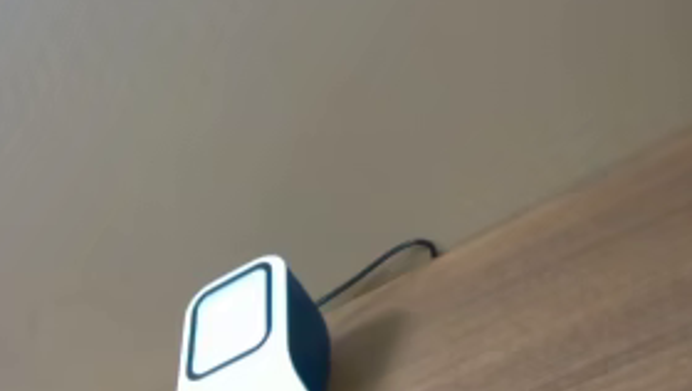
Q: Checking: how far is the spot at [624, 382] from my camera right now? Say it as you would aloud.
A: thirty-eight centimetres
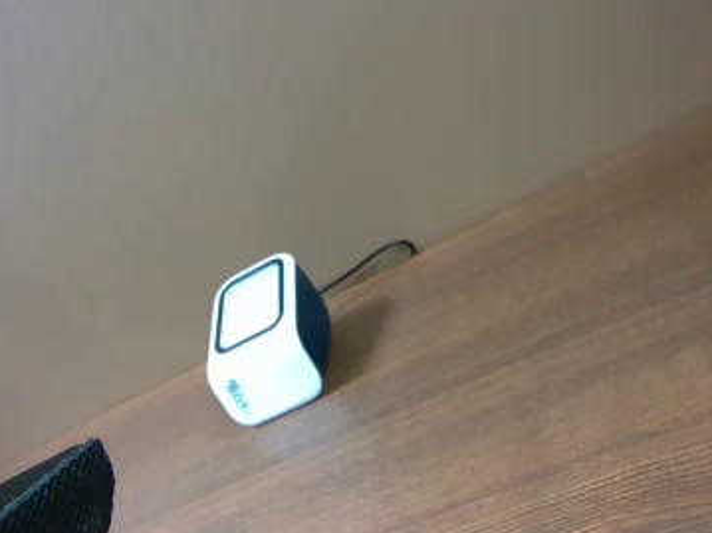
Q: Checking: how far is the spot at [679, 228] from my camera right now? Say it as you would aloud.
A: forty-two centimetres
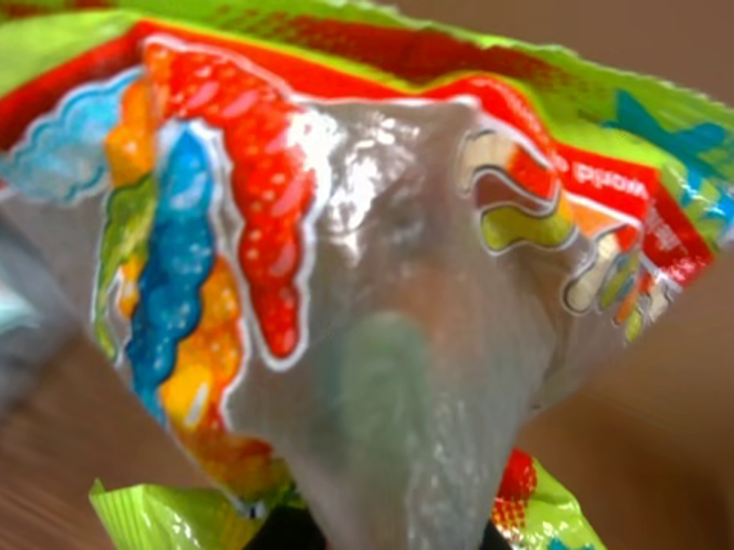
Q: Checking: how far is the spot at [17, 449] from my camera right now? Say it as you would aloud.
A: forty-four centimetres
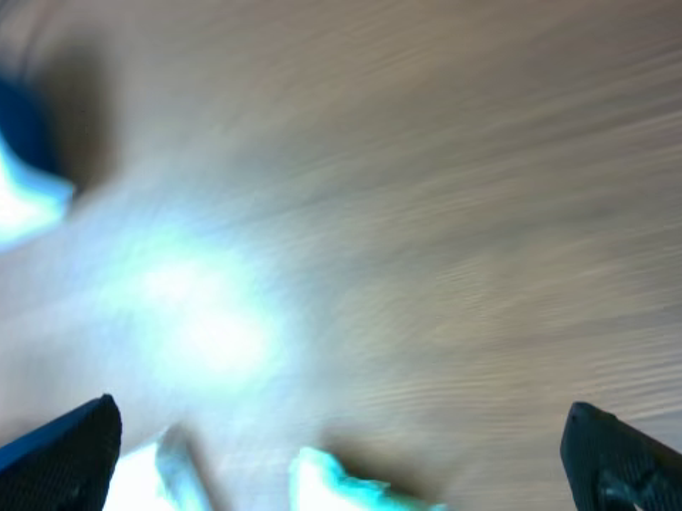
Q: Checking: how far is the spot at [533, 416] from my camera right now? Say it as you would aloud.
A: twenty-four centimetres
